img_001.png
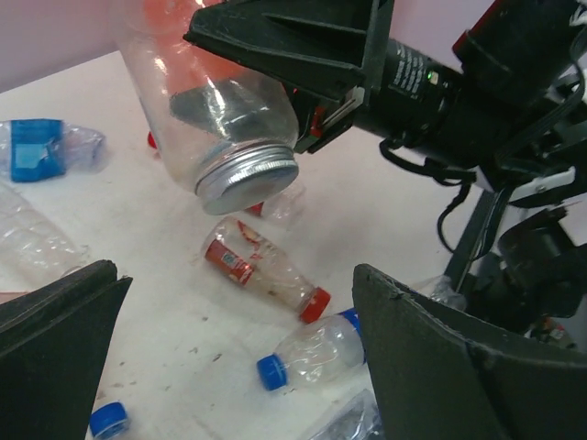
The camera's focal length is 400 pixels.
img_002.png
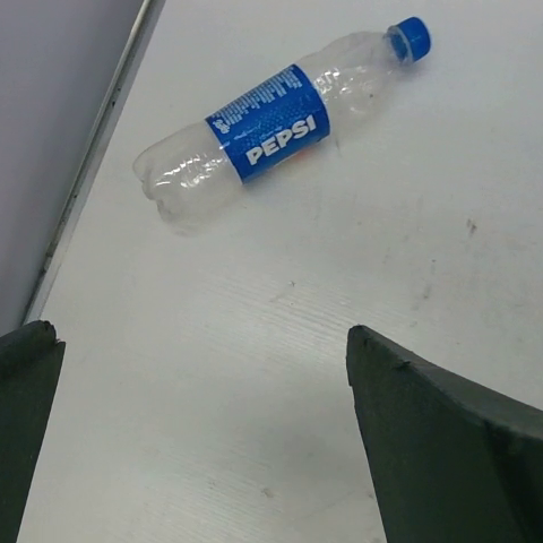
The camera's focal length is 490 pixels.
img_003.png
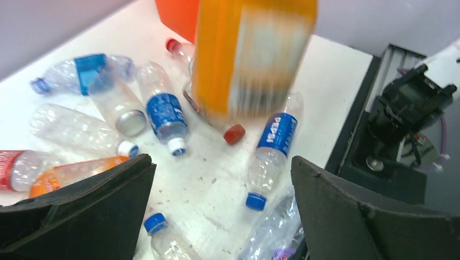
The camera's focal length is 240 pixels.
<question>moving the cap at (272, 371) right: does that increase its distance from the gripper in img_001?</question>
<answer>yep</answer>
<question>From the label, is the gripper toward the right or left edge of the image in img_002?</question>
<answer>left</answer>
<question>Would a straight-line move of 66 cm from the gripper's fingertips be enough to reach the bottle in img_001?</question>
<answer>yep</answer>
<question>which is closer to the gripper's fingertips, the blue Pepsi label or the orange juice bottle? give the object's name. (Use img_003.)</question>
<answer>the blue Pepsi label</answer>
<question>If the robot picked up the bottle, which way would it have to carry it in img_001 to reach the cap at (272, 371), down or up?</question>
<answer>down</answer>
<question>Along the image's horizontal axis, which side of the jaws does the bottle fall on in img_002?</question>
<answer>right</answer>
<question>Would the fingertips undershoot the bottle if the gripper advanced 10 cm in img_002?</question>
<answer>yep</answer>
